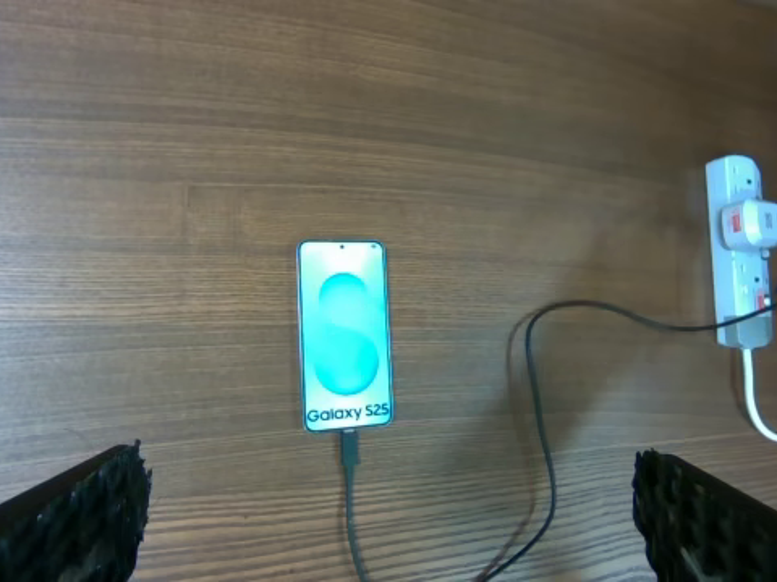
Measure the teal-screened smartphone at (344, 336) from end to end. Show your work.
True span ≈ 14.4 cm
Edge pixels: (340, 241), (348, 427)
Span in pixels = √((348 − 340)² + (427 − 241)²) = 186 px
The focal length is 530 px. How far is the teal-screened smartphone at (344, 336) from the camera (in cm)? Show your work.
Distance = focal length × true span / span in pixels = 530 × 14.4 / 186 = 41.0 cm
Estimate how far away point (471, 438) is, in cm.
44.4
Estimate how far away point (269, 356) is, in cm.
39.4
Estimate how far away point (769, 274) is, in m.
0.597
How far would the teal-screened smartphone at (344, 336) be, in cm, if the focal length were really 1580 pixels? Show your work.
Distance = focal length × true span / span in pixels = 1580 × 14.4 / 186 = 122.3 cm
